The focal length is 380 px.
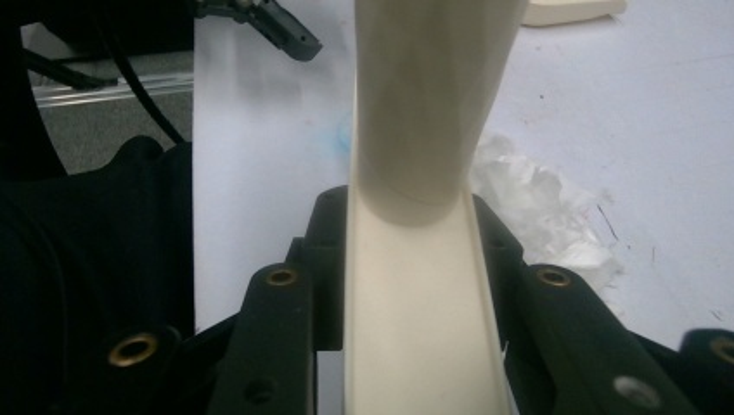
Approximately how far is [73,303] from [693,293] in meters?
0.312

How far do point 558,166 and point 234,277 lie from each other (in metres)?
0.185

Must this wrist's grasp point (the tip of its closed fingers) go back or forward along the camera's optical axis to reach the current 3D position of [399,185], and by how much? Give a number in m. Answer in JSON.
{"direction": "back", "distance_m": 0.029}

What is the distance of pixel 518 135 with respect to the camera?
0.750ft

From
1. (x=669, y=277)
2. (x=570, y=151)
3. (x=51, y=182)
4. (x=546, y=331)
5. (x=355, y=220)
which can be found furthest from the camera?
(x=51, y=182)

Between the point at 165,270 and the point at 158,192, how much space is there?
0.057 meters

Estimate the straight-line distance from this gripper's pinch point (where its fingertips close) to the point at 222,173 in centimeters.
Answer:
12.8

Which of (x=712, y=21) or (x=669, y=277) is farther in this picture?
(x=712, y=21)

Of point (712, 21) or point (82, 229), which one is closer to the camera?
point (82, 229)

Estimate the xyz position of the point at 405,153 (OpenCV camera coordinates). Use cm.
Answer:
(0.8, -1.1, 7.5)

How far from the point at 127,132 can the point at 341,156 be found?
105.9 centimetres

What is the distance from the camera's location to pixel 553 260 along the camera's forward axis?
18.2 cm

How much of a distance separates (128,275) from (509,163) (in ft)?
0.758

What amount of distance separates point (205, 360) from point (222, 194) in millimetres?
142

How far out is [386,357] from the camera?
68 millimetres

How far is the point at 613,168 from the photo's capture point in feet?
0.714

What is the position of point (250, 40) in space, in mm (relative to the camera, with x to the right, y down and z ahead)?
(-83, -119, 268)

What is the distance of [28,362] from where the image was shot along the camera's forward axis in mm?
171

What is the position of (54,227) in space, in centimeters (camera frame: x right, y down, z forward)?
(-19.2, 1.2, 22.9)

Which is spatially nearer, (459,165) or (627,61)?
(459,165)

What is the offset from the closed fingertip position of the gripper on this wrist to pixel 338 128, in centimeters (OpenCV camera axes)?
(-2.5, -5.3, 11.2)

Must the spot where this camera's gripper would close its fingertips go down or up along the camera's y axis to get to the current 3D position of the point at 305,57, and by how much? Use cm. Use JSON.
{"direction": "up", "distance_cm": 9.5}

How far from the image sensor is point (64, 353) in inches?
7.02

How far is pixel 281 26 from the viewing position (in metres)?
0.210

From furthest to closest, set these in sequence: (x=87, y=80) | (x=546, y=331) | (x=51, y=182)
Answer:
(x=87, y=80) → (x=51, y=182) → (x=546, y=331)

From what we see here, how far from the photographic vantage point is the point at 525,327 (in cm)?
7.1

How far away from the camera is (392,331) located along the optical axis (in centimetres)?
7.1
